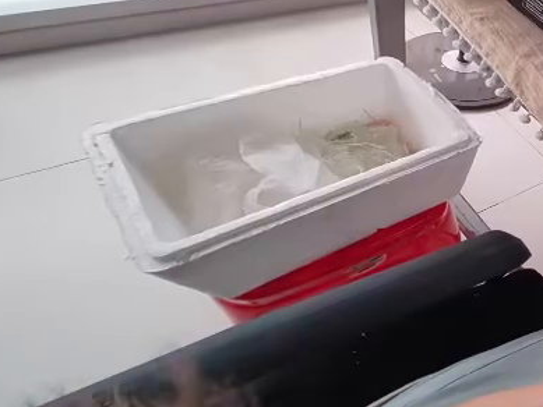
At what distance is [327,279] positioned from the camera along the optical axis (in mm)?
602

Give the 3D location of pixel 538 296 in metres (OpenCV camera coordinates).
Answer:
(0.291, 0.167, 0.512)

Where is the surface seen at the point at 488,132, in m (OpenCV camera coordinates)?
(0.432, -0.189, 0.943)

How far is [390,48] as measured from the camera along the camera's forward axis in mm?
664

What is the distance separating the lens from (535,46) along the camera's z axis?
0.341 meters

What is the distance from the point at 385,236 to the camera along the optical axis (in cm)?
57.9

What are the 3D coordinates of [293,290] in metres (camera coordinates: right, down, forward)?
(0.028, 0.128, 0.599)

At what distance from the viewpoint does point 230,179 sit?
0.516m

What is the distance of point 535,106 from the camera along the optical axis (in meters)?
0.348

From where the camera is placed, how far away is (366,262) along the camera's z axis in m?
0.601

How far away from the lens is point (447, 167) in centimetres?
48.9

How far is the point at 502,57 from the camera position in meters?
0.358
